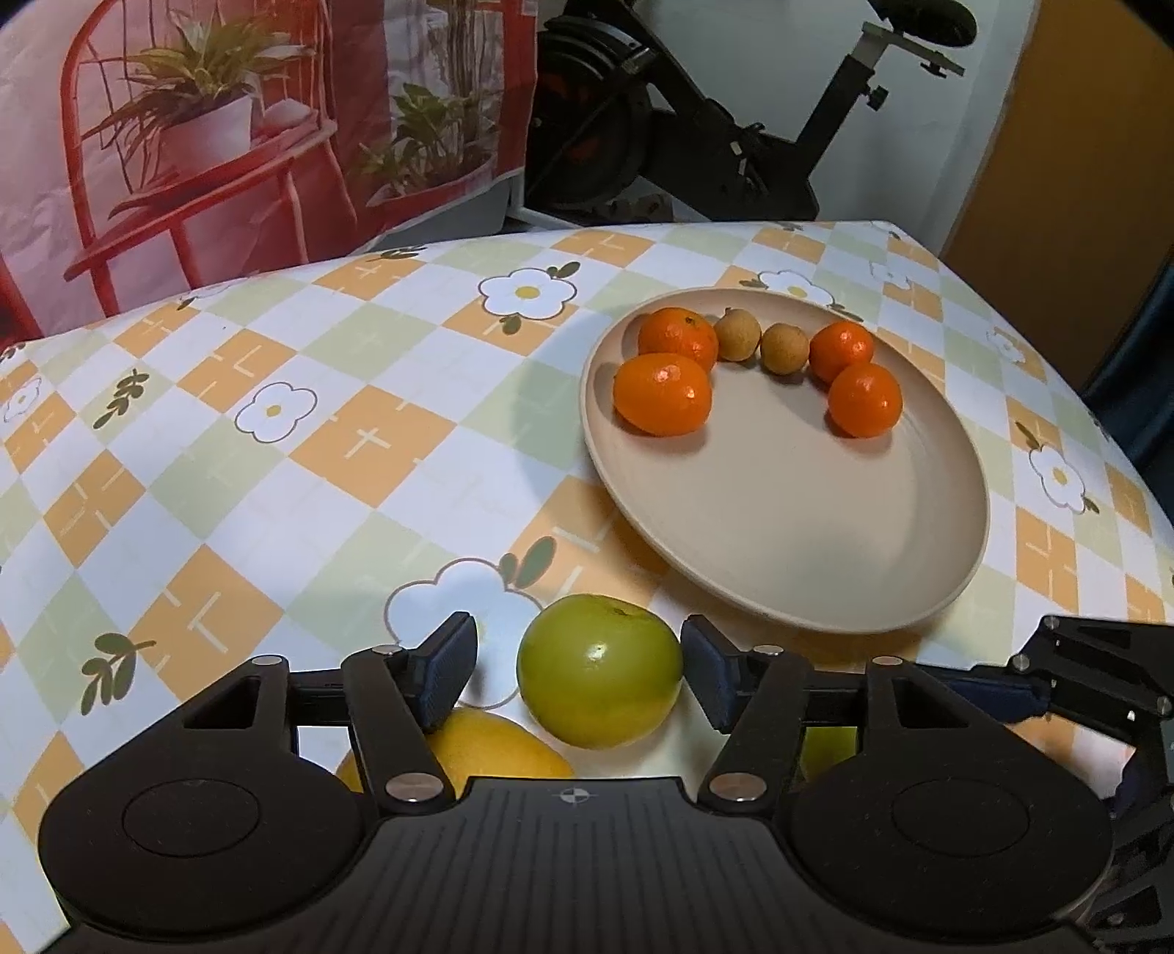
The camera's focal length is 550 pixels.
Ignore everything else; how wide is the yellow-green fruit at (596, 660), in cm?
About 4.3 cm
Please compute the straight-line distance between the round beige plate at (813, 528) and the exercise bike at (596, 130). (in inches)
About 45.5 in
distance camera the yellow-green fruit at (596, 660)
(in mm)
About 129 mm
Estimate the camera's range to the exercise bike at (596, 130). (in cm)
About 102.5 cm
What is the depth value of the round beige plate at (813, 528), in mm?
About 214 mm
